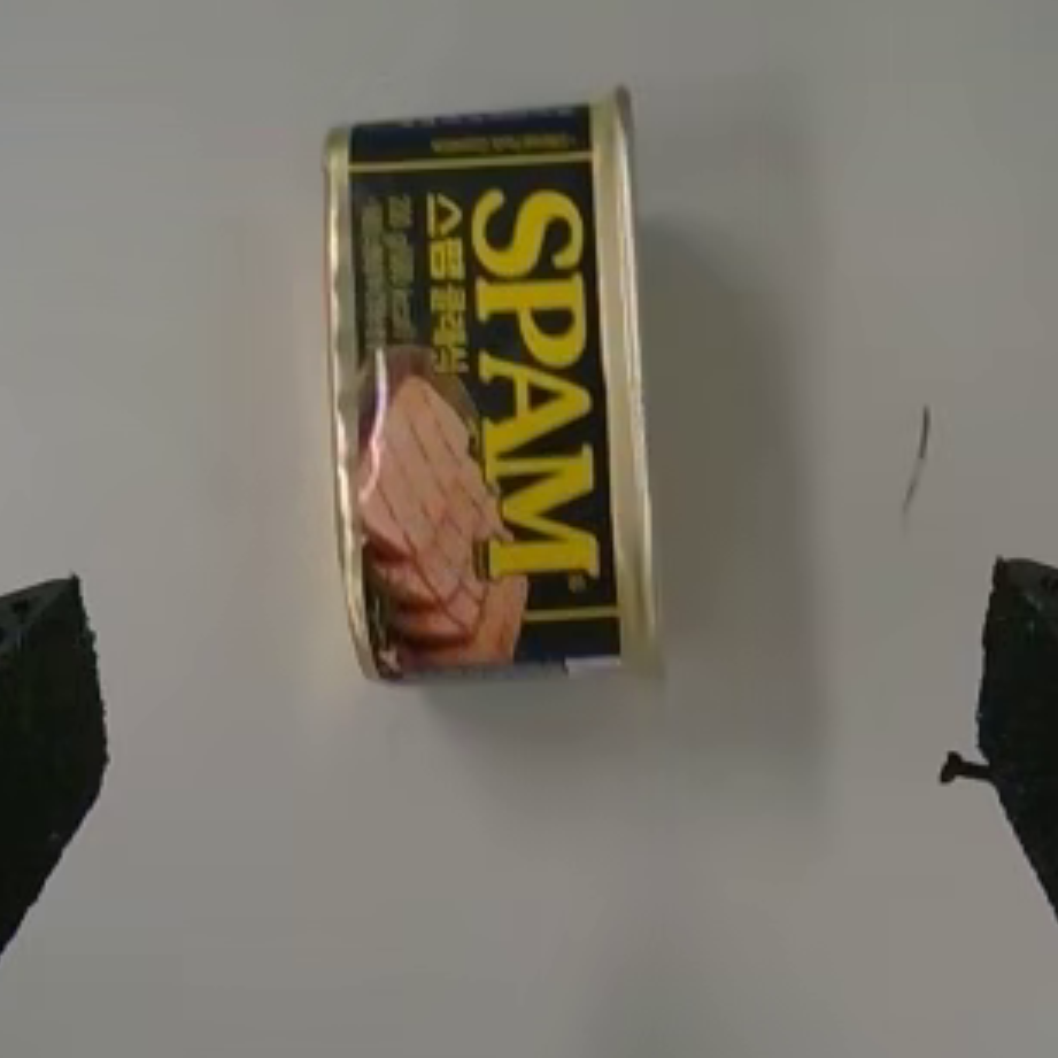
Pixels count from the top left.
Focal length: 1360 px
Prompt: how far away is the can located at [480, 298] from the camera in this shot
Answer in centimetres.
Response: 21.9 cm

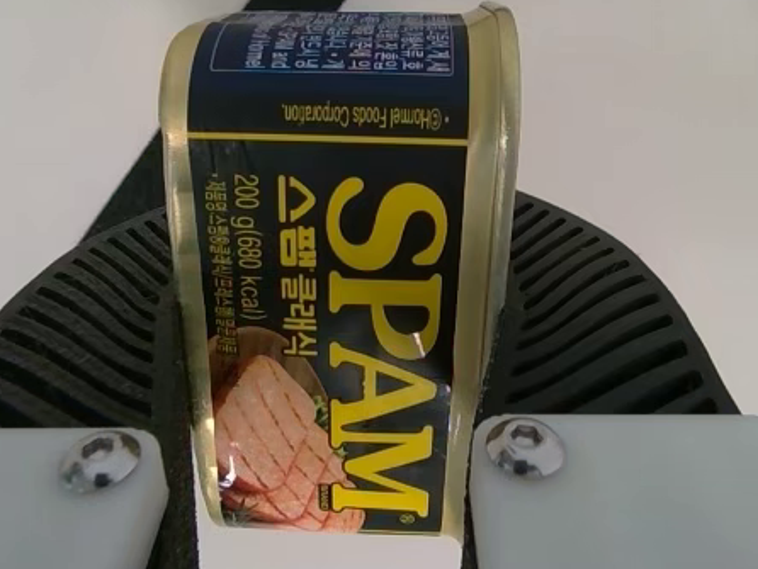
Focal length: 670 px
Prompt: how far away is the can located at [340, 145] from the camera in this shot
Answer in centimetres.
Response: 8.4 cm

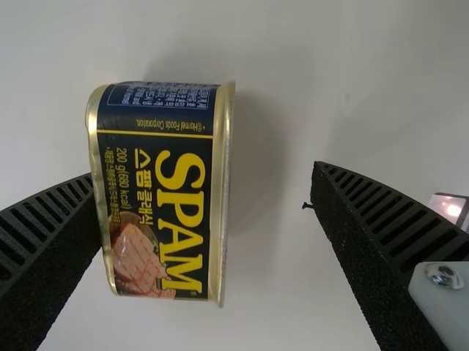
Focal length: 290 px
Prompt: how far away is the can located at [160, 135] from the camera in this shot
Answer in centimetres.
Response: 10.0 cm

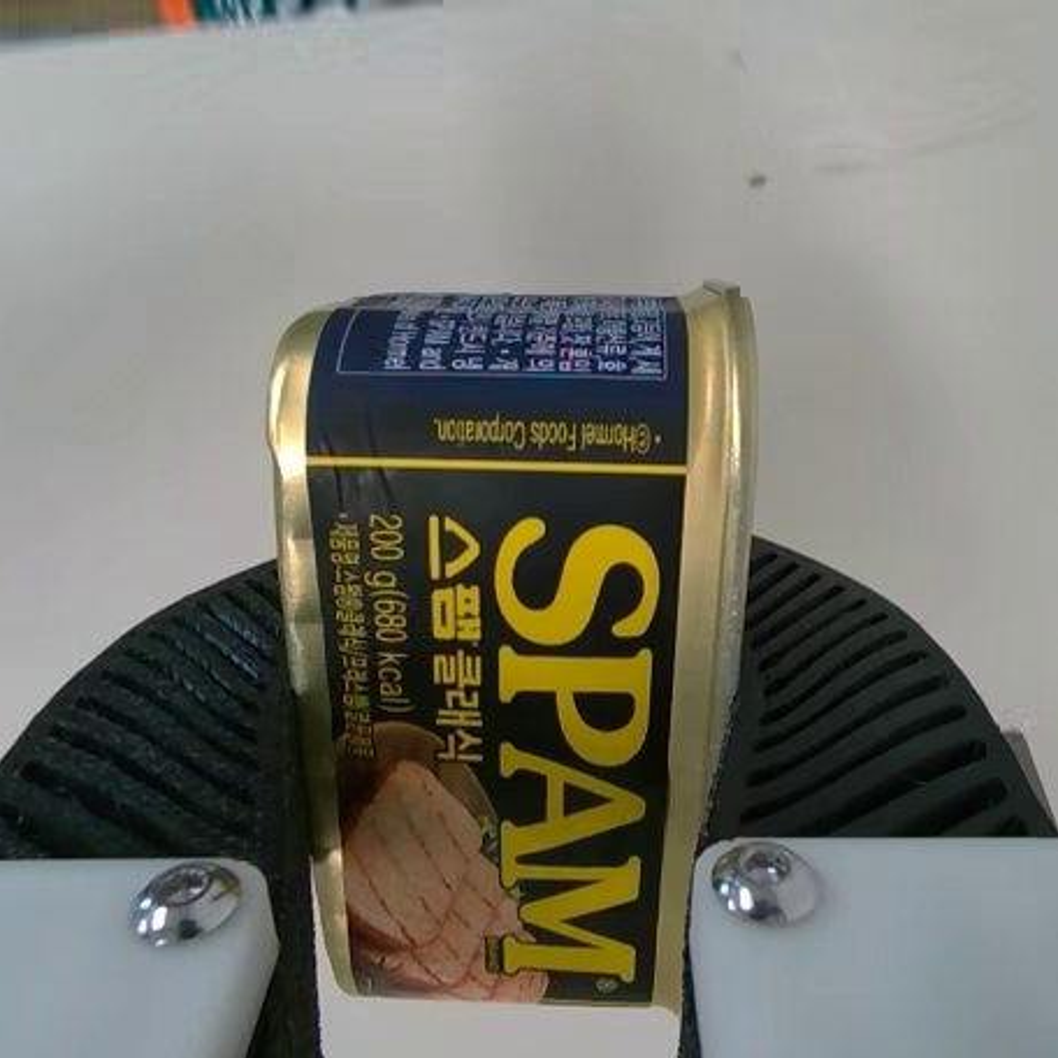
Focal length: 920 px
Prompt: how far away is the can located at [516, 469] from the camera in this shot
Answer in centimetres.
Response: 8.5 cm

